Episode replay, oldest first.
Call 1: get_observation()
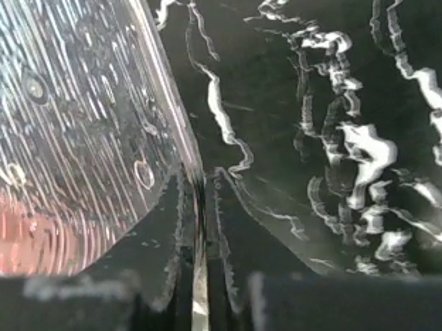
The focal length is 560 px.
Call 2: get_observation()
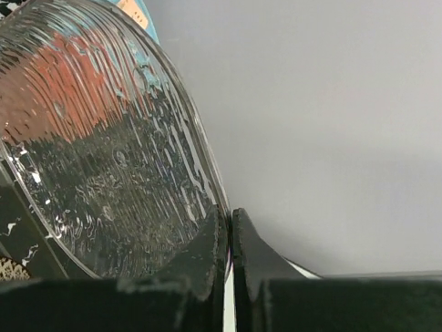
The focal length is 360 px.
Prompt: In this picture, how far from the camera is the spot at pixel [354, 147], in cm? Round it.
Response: ~60 centimetres

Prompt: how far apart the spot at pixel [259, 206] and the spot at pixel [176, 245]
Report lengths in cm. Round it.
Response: ~57 centimetres

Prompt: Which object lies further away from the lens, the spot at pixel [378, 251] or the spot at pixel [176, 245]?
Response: The spot at pixel [378, 251]

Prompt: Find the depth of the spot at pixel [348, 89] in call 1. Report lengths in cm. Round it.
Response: ~38 centimetres

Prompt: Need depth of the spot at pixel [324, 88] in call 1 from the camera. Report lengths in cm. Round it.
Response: ~39 centimetres

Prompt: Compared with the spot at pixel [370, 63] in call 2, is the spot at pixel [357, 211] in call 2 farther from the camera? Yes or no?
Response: Yes

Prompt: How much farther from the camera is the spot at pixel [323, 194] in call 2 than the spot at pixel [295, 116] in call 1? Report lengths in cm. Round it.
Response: 27 centimetres

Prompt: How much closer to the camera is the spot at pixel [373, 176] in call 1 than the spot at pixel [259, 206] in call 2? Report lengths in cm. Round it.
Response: 36 centimetres

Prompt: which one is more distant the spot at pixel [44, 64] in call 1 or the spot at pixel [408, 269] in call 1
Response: The spot at pixel [408, 269] in call 1

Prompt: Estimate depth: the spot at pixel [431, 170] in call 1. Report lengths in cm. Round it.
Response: ~37 centimetres

